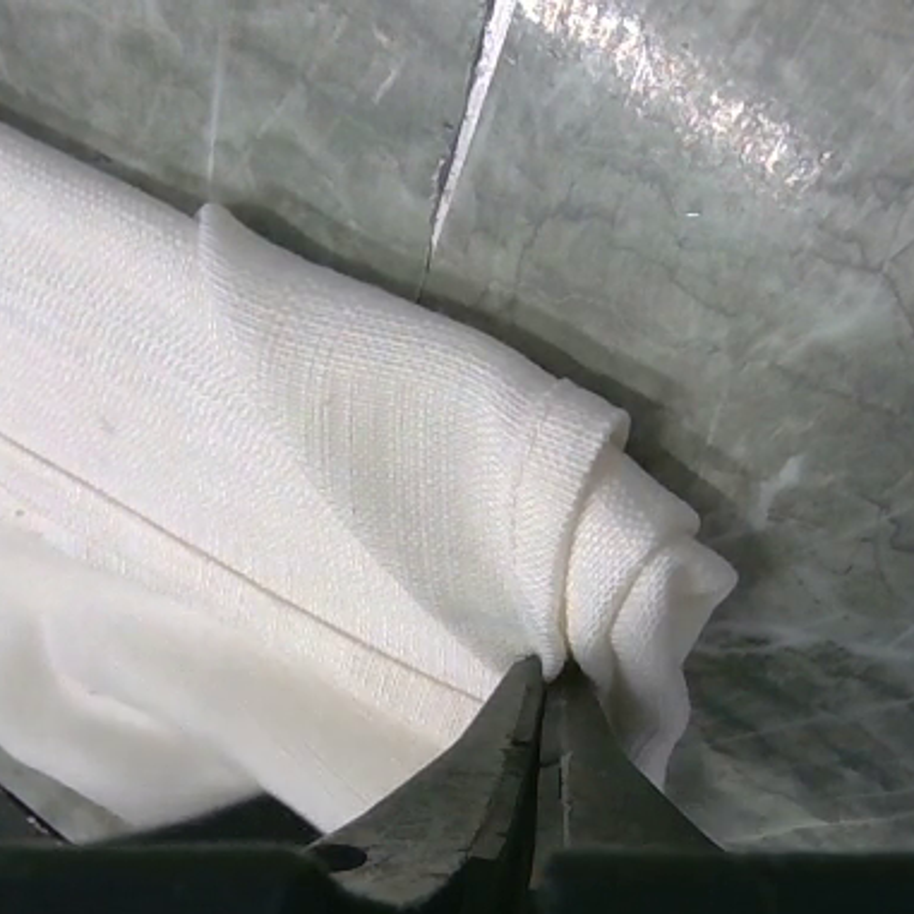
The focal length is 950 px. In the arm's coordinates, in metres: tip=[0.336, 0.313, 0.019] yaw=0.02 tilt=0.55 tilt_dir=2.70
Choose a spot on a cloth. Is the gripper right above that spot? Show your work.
Cloth: at (209, 516)
Spot straight below the gripper: (568, 662)
Offset right in the picture ≈ -0.064 m
Offset up in the picture ≈ 0.014 m
Picture right, in the arm's axes = (cos(yaw), sin(yaw)) = (cos(0.02), sin(0.02)) = (1.000, 0.020)
Picture up, in the arm's axes = (-sin(yaw), cos(yaw)) = (-0.020, 1.000)
Move = offset right · picture right + offset up · picture up = -0.064 · (1.000, 0.020) + 0.014 · (-0.020, 1.000) = (-0.064, 0.013) m
Goal = tip + move = (0.336, 0.313) + (-0.064, 0.013) = (0.272, 0.326) m
Distance to move = √((-0.064)² + 0.013²) = 0.065 m
Lined up (within 0.02 m)? 0.065 ≥ 0.02, so no
